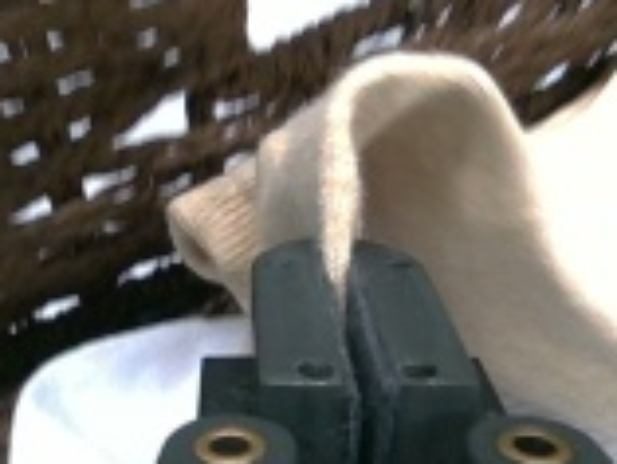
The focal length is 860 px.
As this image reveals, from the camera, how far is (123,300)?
190 mm

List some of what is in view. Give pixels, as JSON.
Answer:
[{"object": "cream sock", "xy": [430, 186]}]

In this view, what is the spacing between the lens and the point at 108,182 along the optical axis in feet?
0.532

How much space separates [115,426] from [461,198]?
0.271 ft

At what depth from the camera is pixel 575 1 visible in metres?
0.210

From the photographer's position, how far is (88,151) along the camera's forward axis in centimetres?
15.5

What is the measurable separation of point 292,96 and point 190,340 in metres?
0.056

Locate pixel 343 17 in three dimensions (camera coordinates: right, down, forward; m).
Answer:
(0.006, -0.042, 0.171)

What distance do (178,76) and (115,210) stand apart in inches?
1.20

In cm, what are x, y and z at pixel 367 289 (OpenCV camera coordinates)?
(0.6, 0.7, 9.9)

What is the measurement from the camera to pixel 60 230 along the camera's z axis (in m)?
0.163

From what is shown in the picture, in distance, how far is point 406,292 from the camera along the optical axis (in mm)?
98

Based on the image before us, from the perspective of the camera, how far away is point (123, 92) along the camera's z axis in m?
0.151

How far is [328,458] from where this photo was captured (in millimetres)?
80
